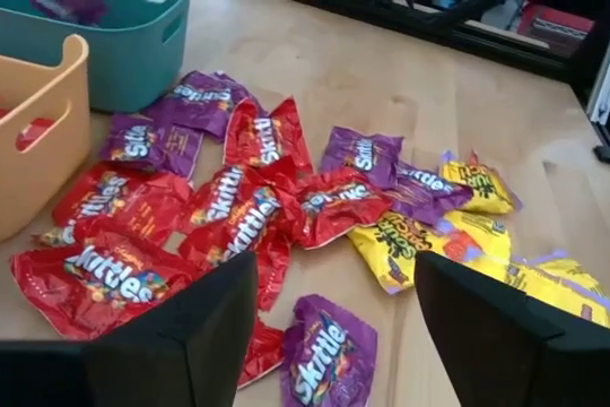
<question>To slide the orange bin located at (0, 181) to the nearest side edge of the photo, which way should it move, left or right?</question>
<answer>left</answer>
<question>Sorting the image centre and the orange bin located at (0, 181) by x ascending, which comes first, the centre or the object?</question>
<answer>the object</answer>
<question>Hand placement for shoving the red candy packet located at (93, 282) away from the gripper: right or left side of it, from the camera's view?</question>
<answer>right</answer>
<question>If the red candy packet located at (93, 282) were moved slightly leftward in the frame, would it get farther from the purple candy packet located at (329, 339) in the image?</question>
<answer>yes</answer>
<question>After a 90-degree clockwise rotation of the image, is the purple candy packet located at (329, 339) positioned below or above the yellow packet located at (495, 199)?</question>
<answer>above</answer>
